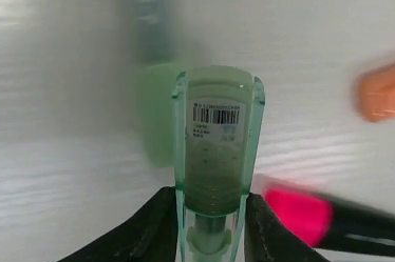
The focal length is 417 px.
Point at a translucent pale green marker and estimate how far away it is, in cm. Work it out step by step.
Pixel: (220, 151)
Edge pixels: (175, 172), (252, 172)
Size in the image = 252 - 175 = 77 px
Real size ≈ 2.5 cm
Depth = focal length × real size / size in the image = 417 × 2.5 / 77 = 13.5 cm
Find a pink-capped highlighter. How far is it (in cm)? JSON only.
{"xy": [333, 221], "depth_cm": 21.2}
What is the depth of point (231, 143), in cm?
12.6
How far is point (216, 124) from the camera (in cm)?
12.2
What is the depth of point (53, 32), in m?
0.150
